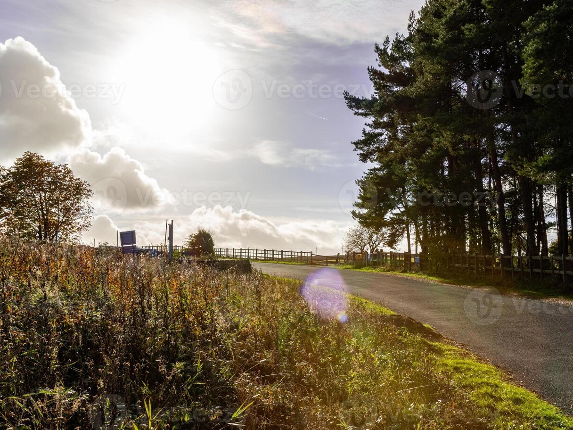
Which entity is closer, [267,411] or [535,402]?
[267,411]

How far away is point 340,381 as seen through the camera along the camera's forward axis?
5924mm

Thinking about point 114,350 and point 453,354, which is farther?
point 453,354

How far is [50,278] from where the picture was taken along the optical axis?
20.0 ft

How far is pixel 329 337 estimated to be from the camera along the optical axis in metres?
7.55

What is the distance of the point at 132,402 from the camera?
4.24m

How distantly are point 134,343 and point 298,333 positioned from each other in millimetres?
3301

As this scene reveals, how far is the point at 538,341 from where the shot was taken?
897cm

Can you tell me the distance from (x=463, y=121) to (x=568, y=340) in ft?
44.8

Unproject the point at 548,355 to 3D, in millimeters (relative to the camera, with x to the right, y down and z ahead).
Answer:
(4722, 2531, 7980)

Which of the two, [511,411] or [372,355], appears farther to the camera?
[372,355]

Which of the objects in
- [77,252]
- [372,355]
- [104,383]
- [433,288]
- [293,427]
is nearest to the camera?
[104,383]

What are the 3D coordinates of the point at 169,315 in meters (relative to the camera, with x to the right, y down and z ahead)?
(-1.61, 1.39, 5.84)

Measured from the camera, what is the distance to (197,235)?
24837mm

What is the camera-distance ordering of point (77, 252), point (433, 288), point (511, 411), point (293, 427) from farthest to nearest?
point (433, 288), point (77, 252), point (511, 411), point (293, 427)

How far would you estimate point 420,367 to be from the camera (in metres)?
6.83

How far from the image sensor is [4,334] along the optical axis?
156 inches

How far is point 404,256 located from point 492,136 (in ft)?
36.3

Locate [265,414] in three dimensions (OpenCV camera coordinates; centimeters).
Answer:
(-24, 216, 465)

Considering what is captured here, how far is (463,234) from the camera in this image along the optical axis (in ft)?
91.0

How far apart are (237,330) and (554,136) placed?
15.8 metres

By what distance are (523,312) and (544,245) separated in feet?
70.5

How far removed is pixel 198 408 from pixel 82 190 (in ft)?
97.2
